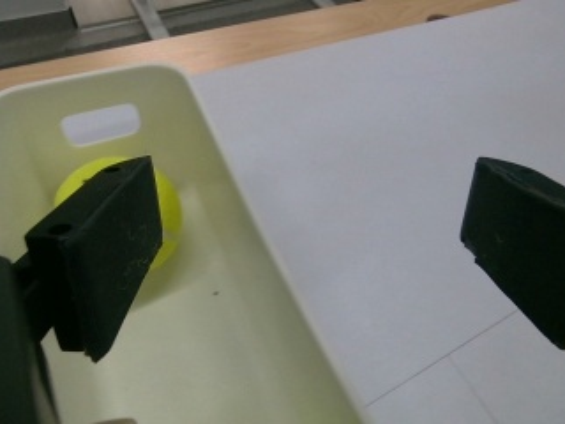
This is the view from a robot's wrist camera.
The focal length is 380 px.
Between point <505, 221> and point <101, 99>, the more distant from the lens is point <101, 99>.
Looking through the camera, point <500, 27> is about forty-six centimetres away.
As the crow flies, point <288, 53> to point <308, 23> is seven centimetres.
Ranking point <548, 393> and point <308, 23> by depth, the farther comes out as point <308, 23>.
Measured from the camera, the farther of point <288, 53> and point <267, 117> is point <288, 53>.
